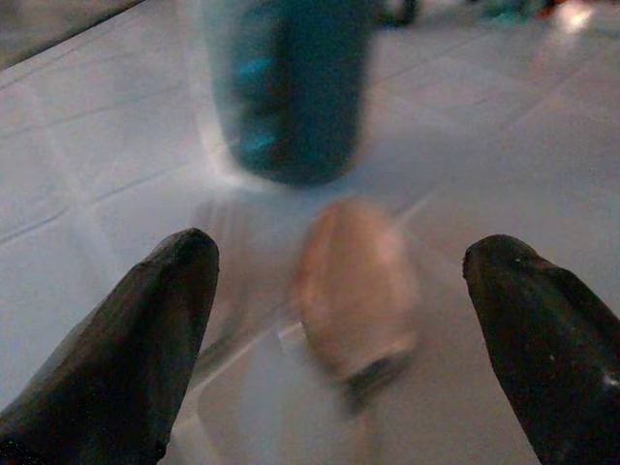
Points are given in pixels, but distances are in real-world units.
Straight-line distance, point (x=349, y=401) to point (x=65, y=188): 15 cm.
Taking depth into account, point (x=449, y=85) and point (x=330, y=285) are 20 cm apart.
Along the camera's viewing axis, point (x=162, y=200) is 16 cm out.
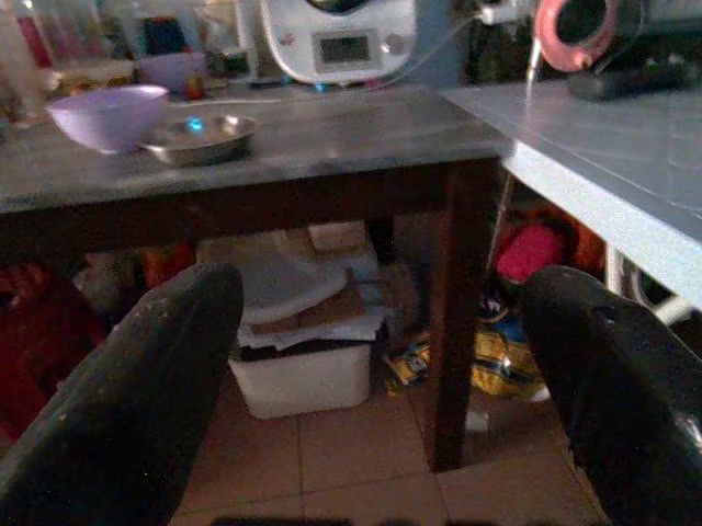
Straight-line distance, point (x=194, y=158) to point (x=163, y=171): 4 cm.
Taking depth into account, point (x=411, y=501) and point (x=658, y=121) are 78 cm apart.
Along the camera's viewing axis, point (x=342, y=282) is 102 cm out.
